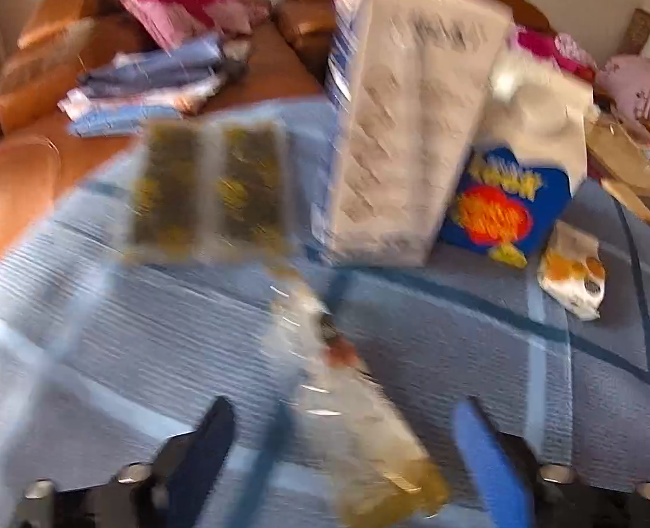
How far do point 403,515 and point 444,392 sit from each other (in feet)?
0.181

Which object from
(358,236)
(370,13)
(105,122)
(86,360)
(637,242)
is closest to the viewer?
(370,13)

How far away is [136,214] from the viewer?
172 mm

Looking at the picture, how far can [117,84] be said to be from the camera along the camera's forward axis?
662mm

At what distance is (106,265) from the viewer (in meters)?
0.153

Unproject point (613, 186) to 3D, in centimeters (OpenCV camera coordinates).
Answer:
(72.9, -22.7, 70.0)

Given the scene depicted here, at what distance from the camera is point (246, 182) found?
20.2 cm

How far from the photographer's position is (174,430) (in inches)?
4.57

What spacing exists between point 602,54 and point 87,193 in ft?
13.256

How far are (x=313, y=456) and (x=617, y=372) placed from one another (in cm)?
17.5

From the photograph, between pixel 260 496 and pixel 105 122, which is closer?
pixel 260 496

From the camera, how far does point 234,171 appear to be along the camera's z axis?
8.11 inches

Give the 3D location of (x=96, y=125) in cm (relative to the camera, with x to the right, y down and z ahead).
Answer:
(-49.2, -31.2, 62.8)

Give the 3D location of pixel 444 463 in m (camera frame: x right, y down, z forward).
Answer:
(0.046, 0.076, 0.119)

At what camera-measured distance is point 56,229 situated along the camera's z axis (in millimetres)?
165

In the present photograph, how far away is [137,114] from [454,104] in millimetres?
727

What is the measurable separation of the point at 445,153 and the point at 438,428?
0.110 m

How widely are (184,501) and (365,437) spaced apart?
6.7 cm

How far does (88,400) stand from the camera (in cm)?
11.5

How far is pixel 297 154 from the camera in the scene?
22.7cm

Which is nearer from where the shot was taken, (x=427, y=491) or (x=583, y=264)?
(x=427, y=491)

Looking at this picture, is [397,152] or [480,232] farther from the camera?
[480,232]

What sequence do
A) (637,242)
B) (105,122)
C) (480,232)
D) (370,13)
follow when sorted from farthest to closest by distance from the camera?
1. (105,122)
2. (637,242)
3. (480,232)
4. (370,13)
